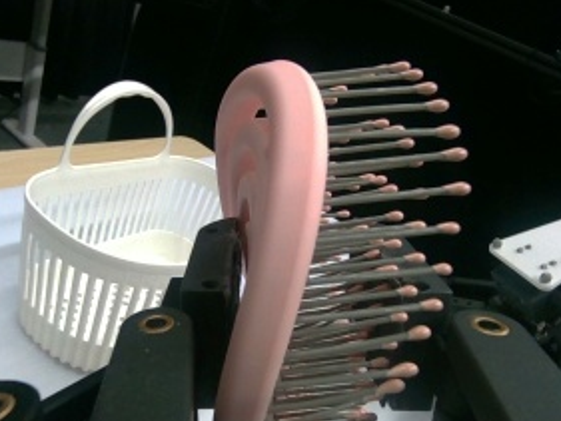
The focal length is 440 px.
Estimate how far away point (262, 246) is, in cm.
6.3
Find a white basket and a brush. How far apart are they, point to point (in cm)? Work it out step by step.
White basket: at (114, 218), depth ≈ 32.8 cm
Brush: at (306, 148), depth ≈ 6.4 cm
Difference in the image plane ≈ 11.6 cm
Depth difference = 32.8 - 6.4 = 26.4 cm
Distance = √(difference in the image plane² + depth difference²) = √(11.6² + 26.4²) = 28.8 cm
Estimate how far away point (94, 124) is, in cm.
214.9
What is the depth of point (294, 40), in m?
1.449
